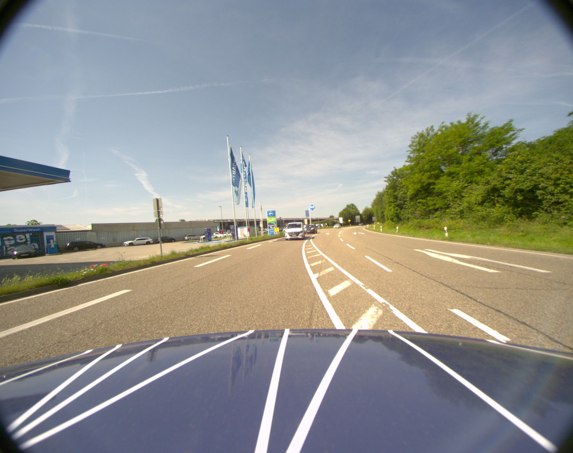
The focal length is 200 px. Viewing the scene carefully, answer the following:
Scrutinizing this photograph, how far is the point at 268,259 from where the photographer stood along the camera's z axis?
10.0 meters

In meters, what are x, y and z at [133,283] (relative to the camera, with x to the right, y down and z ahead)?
(-4.94, 1.74, 6.45)

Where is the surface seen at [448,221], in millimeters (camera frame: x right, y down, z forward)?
(16534, -707, 20640)

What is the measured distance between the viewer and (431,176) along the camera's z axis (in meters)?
25.1

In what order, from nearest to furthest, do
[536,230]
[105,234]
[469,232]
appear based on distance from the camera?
[536,230]
[469,232]
[105,234]

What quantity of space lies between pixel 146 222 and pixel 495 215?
174 ft

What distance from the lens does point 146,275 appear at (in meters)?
7.55

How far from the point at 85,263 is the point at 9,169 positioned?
797cm

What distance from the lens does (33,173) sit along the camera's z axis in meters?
10.3

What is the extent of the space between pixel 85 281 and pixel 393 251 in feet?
44.3

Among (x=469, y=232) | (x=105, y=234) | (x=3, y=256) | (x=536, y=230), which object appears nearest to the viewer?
(x=536, y=230)

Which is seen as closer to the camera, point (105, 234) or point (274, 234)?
point (274, 234)

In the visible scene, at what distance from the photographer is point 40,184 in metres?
11.5

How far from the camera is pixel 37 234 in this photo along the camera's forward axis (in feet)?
86.0

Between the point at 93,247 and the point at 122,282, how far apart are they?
127ft

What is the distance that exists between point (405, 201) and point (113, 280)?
34.0 metres

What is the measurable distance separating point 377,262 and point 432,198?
60.3 feet

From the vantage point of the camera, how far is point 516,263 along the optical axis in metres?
7.49

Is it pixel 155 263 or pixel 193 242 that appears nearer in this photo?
pixel 155 263

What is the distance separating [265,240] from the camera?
22.0m

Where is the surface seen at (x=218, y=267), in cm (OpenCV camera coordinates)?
(-291, 163, 842)

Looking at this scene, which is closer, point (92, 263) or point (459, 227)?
point (92, 263)

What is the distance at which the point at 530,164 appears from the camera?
500 inches
